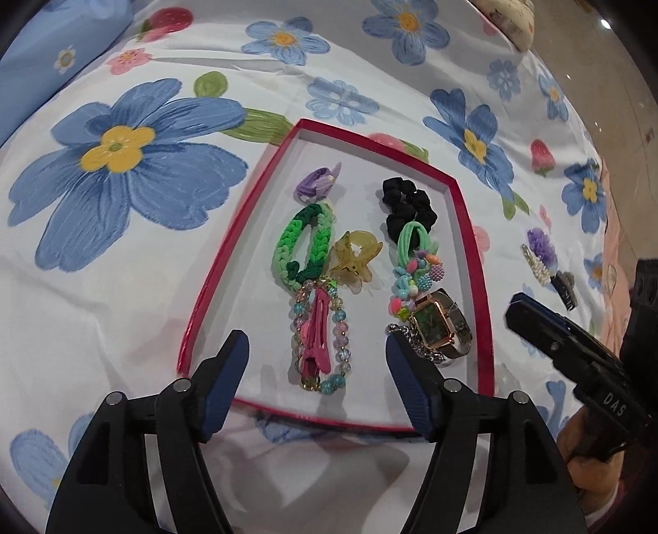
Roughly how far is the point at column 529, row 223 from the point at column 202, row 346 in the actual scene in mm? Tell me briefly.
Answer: 606 millimeters
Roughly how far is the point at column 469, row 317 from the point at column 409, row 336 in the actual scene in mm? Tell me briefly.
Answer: 75 millimeters
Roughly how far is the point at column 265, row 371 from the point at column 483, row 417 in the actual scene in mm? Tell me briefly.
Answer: 121 millimeters
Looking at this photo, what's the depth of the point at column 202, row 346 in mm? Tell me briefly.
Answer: Roughly 137 millimeters.
